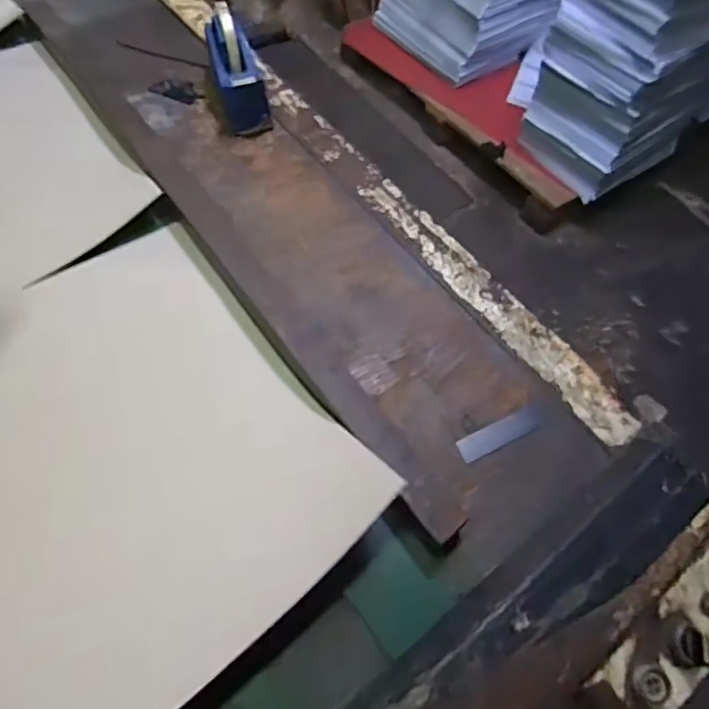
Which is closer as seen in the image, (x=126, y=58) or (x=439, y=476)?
(x=439, y=476)

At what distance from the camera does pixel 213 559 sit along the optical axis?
746 mm

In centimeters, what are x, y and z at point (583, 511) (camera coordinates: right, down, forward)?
(20.7, 13.8, 53.1)

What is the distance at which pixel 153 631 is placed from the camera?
0.70 m

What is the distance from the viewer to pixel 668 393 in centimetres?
161.7

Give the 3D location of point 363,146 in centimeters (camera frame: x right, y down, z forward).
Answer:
(3.6, -84.7, 220.4)

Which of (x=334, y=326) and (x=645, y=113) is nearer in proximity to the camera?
(x=334, y=326)

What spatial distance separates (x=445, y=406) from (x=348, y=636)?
22.6cm

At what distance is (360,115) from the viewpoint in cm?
212.1

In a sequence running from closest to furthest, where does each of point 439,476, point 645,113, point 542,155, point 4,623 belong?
1. point 439,476
2. point 4,623
3. point 645,113
4. point 542,155

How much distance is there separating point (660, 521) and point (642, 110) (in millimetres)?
1328

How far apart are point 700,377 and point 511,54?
1.34 metres

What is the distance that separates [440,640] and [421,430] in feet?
0.60

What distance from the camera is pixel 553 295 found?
1.84 metres

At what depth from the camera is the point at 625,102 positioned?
142.5 centimetres

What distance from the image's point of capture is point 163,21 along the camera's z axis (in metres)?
0.88

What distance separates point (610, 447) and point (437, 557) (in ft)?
0.69

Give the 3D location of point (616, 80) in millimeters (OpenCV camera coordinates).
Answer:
(691, -722, 1412)

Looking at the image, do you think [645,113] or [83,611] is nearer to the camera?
[83,611]

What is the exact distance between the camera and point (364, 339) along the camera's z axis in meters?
0.62

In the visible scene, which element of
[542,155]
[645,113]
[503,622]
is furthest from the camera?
[542,155]

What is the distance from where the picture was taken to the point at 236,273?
604 millimetres

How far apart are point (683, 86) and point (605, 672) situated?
164.0 cm
